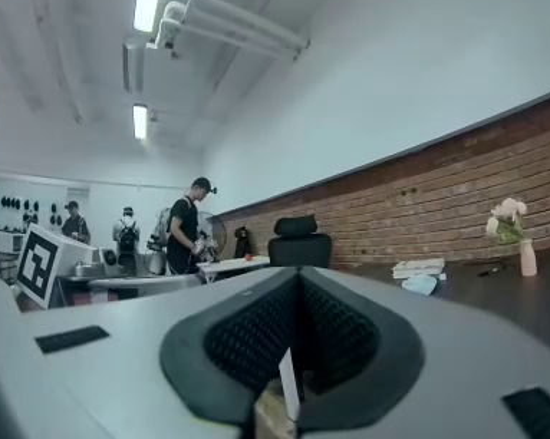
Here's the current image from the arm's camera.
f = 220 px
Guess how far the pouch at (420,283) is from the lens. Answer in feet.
2.5

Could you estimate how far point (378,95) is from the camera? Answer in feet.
3.7

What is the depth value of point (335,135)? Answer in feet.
4.9

